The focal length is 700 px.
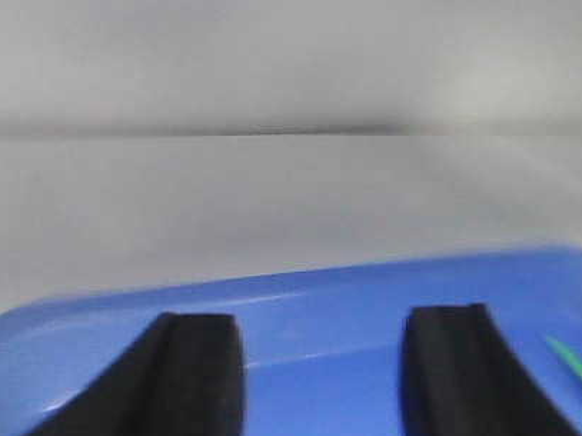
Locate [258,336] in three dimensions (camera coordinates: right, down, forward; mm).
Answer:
(-13, 48, 292)

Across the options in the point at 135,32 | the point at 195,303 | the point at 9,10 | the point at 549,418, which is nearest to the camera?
the point at 549,418

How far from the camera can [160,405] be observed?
85 mm

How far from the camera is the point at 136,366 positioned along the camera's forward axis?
0.091 m

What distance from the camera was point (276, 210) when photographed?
1.346 ft

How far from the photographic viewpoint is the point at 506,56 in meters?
0.543

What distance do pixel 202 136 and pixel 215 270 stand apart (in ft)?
0.478

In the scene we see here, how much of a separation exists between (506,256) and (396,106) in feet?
0.654

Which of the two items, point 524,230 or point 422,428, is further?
point 524,230

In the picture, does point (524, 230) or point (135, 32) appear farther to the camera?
point (524, 230)

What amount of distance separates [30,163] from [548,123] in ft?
1.394

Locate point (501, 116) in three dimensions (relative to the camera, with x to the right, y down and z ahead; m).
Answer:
(0.175, -0.085, 0.576)

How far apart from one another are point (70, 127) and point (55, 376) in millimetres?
210

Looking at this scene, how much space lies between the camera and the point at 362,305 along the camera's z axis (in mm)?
312

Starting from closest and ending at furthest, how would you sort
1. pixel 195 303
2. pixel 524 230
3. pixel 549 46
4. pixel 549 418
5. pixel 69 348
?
1. pixel 549 418
2. pixel 69 348
3. pixel 195 303
4. pixel 524 230
5. pixel 549 46

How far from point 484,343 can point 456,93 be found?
1.548 ft

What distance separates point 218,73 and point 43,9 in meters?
0.109

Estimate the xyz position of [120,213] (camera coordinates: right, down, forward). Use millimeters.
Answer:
(-90, -3, 381)

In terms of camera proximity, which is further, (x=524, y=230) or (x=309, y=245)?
(x=524, y=230)

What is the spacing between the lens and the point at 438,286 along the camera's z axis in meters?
0.331

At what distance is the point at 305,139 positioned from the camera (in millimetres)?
498

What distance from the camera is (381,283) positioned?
316 mm

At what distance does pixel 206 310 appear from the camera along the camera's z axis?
28.4 cm
